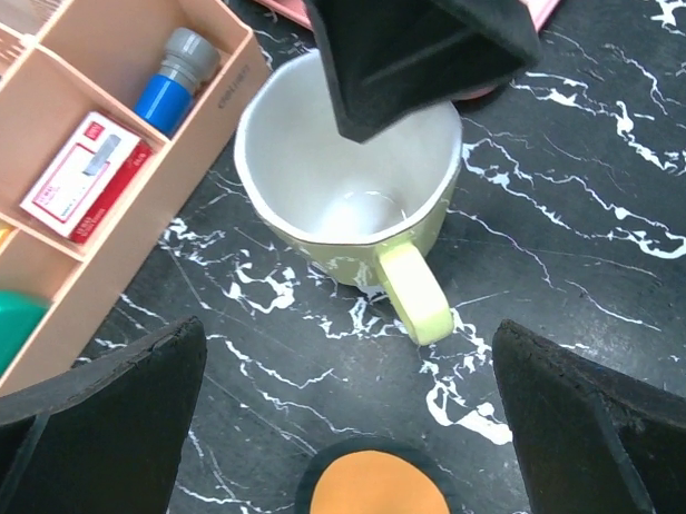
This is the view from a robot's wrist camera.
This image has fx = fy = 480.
**Question:** The peach organizer at pixel x=60, y=56 would fall on which page of a book spread, left or right, if the image is printed mirrored?
**Answer:** Right

**Question:** If a hook dragged the peach organizer at pixel x=60, y=56 horizontally until it reached the nearer side edge of the picture, would it move right or left?
**Answer:** Left

